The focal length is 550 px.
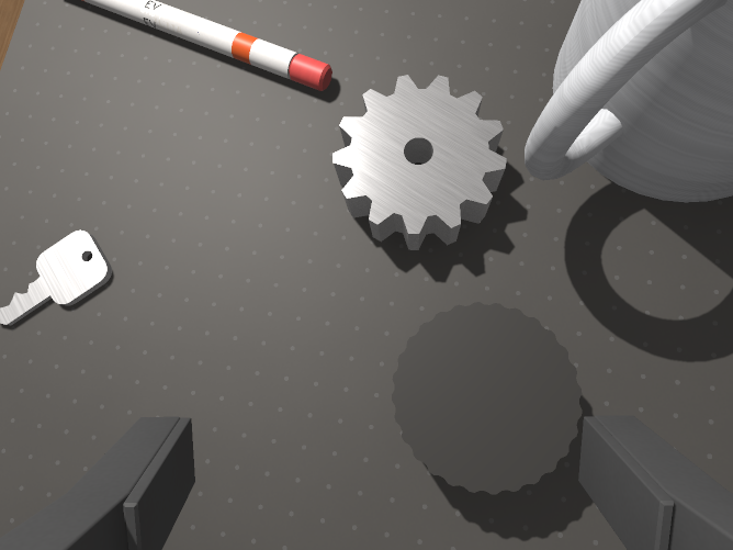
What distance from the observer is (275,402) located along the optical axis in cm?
18.0

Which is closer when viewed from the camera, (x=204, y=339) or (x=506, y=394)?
(x=506, y=394)

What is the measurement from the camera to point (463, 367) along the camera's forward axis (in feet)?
0.507

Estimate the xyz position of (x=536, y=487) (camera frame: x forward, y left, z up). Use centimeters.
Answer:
(16.8, -5.1, -6.4)

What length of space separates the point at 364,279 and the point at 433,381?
4.7 centimetres

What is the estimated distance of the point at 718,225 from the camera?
18.1 centimetres

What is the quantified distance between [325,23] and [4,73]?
130 mm

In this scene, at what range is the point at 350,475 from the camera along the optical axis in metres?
0.173

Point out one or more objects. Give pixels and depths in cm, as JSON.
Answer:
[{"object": "mug", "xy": [669, 101], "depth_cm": 14.0}, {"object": "key", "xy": [60, 277], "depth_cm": 19.2}, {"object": "cap", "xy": [486, 397], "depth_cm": 15.2}, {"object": "pen", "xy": [192, 27], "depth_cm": 20.3}, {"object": "gear", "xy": [419, 138], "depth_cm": 17.6}]

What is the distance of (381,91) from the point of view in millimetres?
201

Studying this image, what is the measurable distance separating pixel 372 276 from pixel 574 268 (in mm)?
66

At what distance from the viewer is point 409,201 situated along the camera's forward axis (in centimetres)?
17.1

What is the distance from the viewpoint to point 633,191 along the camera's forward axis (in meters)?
0.186

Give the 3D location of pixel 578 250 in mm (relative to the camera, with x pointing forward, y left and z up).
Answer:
(183, -70, 8)

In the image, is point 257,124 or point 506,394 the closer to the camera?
point 506,394

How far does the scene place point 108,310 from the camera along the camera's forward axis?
7.54 inches

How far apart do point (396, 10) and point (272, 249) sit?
0.103 m

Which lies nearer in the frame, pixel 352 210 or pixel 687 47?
pixel 687 47
